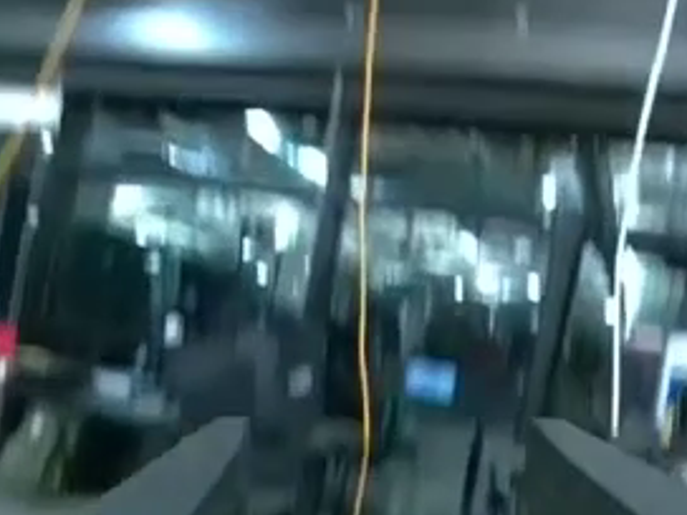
The distance from the camera to the surface at (205, 284) comes out to 394 centimeters.
The distance from the camera to the surface at (349, 150) comes out to 375 centimeters.
The distance between the lens and the surface at (531, 155) is 357 centimeters.
Given the surface at (324, 480) and the surface at (195, 491), the farther one from the lens is the surface at (324, 480).
The image puts the surface at (119, 374) at a depth of 276 centimeters.
The distance from the surface at (140, 172) to the surface at (324, 480) is 221 centimeters.
Taking depth into account, the surface at (195, 491) and the surface at (531, 155) are 361 centimeters apart.
